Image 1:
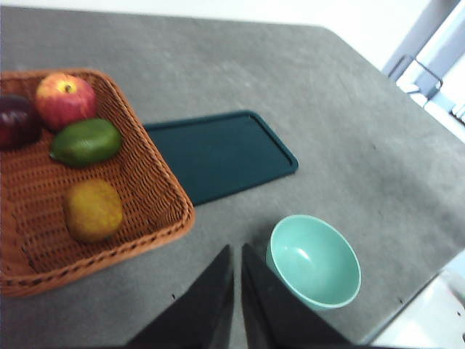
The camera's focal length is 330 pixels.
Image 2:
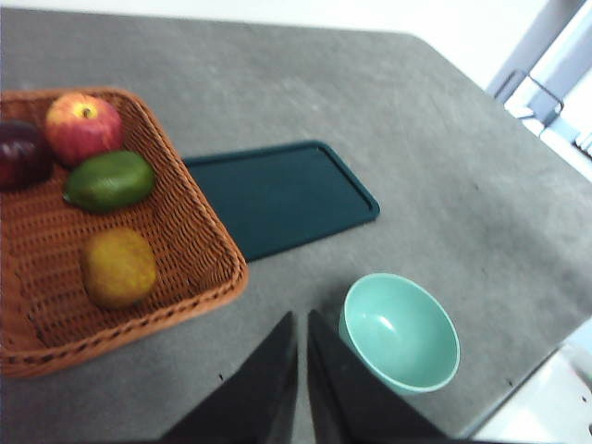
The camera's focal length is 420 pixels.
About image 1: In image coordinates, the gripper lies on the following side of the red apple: right.
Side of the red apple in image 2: left.
